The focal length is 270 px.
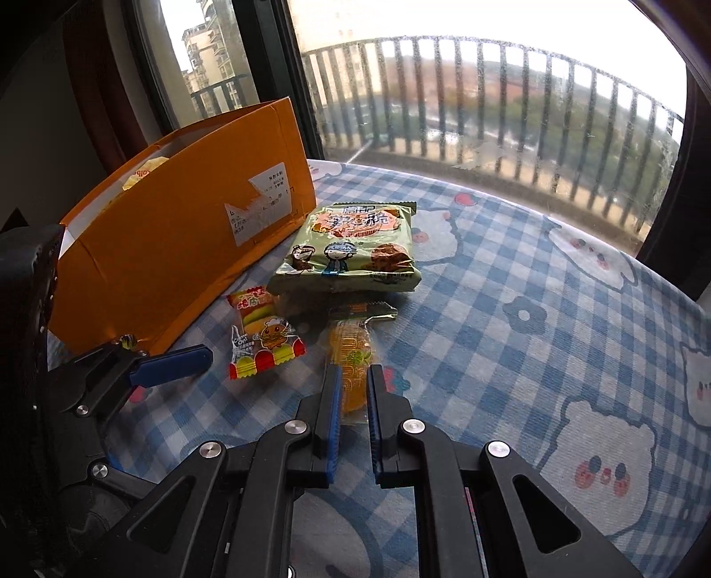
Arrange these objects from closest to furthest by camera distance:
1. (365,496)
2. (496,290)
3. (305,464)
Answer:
1. (305,464)
2. (365,496)
3. (496,290)

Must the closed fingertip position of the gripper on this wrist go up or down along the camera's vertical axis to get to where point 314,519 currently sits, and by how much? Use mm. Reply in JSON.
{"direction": "down", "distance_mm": 65}

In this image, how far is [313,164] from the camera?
1.075ft

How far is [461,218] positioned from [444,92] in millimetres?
303

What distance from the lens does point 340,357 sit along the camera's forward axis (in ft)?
0.433

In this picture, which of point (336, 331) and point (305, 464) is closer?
point (305, 464)

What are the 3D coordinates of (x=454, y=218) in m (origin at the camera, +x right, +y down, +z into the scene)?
(0.085, -0.074, 0.214)

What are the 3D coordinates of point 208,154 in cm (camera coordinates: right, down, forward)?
(-8.8, -9.0, 13.0)

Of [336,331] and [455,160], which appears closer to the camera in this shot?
[336,331]

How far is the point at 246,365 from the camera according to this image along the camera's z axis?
0.139 metres

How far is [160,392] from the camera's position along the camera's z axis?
5.98 inches

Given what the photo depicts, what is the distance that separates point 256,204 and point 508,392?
204 mm

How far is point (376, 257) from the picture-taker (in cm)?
16.0

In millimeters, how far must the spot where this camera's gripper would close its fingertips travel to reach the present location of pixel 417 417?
36

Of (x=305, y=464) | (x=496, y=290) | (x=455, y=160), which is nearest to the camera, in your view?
(x=305, y=464)

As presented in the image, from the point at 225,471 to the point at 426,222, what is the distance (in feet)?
0.711

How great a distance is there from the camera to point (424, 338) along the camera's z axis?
0.152 m

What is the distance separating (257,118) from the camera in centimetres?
14.5

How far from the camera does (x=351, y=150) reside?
0.534m

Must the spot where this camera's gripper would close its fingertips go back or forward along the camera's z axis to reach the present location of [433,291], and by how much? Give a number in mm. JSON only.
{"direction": "forward", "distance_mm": 42}

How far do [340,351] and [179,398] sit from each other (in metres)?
0.118

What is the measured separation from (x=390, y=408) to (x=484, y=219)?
190 millimetres

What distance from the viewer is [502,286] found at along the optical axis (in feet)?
0.539

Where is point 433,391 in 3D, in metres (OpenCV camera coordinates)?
(0.041, 0.044, 0.132)

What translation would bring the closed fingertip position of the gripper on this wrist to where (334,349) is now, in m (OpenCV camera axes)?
(-0.011, -0.013, 0.010)

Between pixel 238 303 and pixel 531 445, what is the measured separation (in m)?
0.191

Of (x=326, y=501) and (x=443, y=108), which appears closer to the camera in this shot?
(x=326, y=501)
